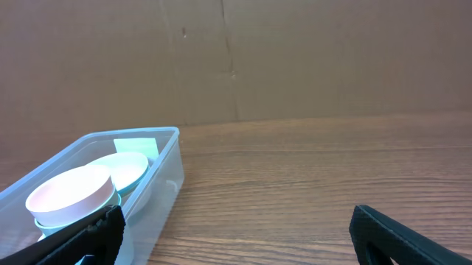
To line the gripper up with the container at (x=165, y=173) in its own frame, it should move 10.0 cm to the left and 12.7 cm down.
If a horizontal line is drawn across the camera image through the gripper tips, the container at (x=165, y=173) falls above it.
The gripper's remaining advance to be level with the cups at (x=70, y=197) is 10.6 cm.
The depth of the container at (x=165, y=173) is 34.6 cm.
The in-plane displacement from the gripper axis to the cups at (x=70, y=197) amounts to 15.6 cm to the left and 8.0 cm down.
